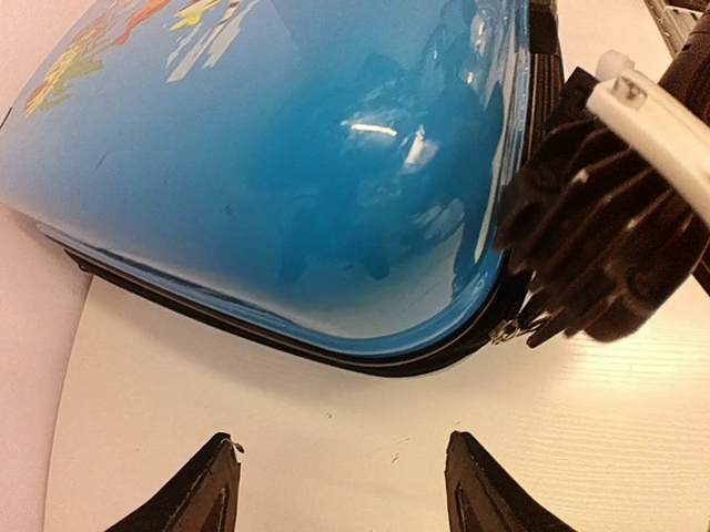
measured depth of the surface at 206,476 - 6.9 cm
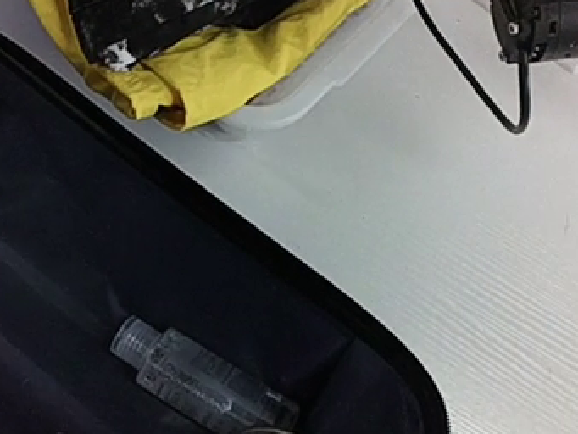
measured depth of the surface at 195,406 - 32.3 cm
